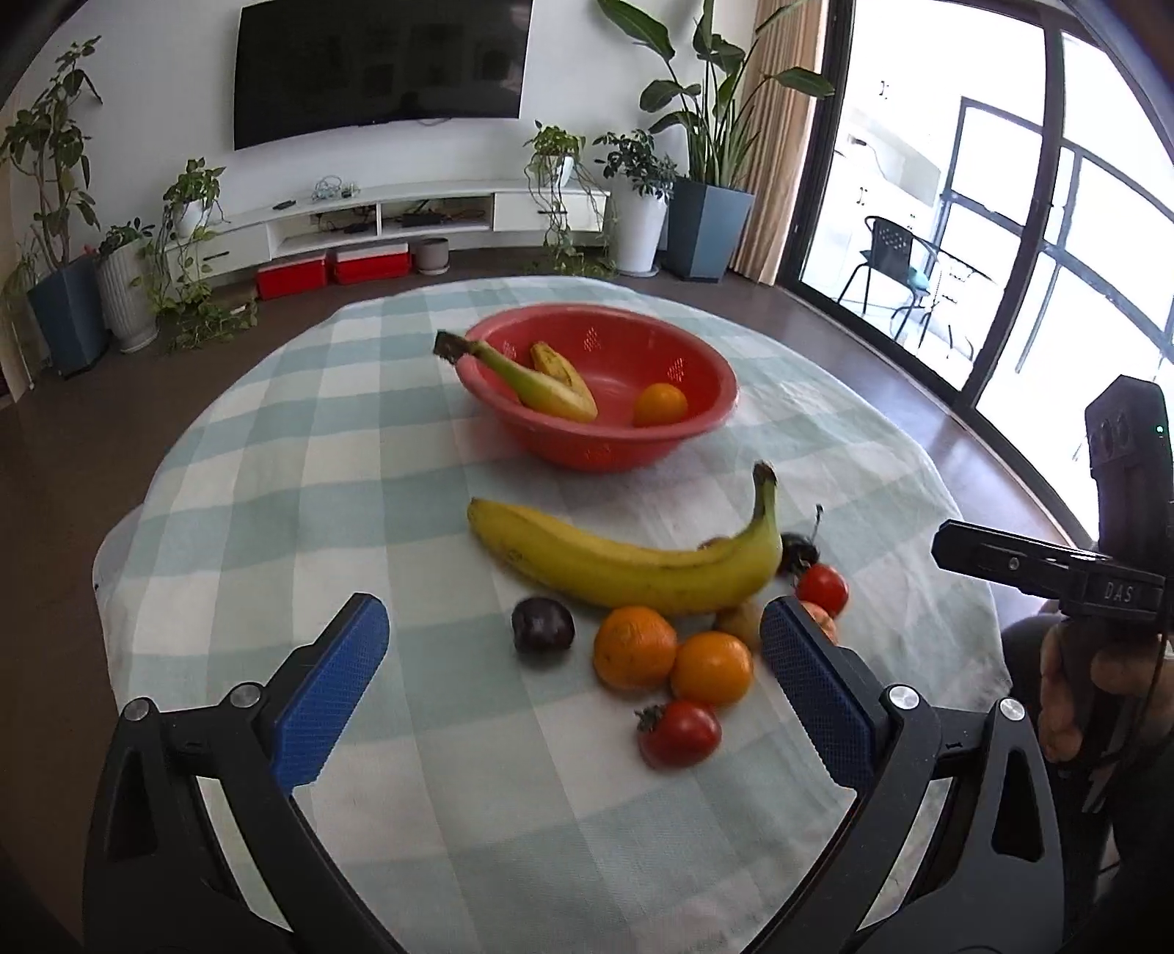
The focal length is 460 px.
(1) What's the actual width across the dark fruit at pixel (544, 624)?
Solution: 1.2 inches.
(2) need distance the orange at pixel (633, 641) to the dark fruit at pixel (544, 624)
Solution: 1.7 inches.
(3) Farther one, the long yellow banana at pixel (544, 356) or the dark fruit at pixel (544, 624)?
Solution: The long yellow banana.
